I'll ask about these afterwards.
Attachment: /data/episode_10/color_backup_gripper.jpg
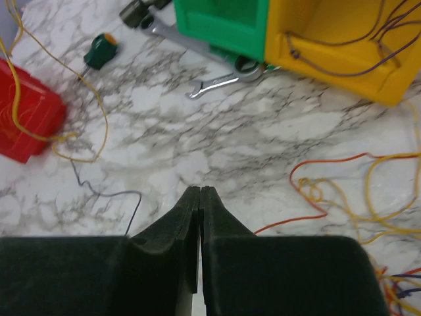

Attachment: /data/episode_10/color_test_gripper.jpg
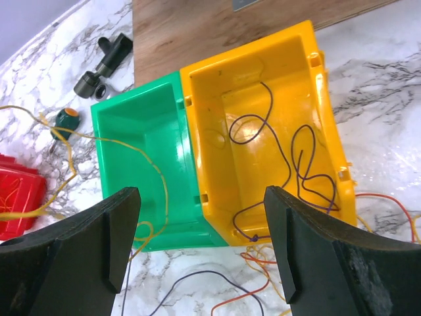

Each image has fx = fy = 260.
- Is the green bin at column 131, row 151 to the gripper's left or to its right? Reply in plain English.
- In the photo, the green bin at column 131, row 151 is found to the left of the gripper.
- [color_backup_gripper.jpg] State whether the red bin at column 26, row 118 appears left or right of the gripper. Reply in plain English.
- The lateral correction needed for the red bin at column 26, row 118 is to the left.
